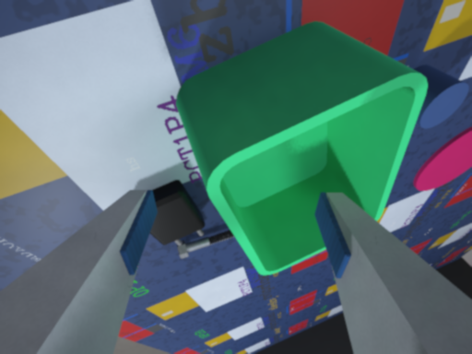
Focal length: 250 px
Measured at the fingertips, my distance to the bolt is 12.4 cm.
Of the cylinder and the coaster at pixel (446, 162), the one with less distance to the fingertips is the cylinder.
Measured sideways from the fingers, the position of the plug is 4.0 cm to the left.
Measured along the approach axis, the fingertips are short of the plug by 4.0 cm.
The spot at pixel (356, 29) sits 13.5 cm from the camera.
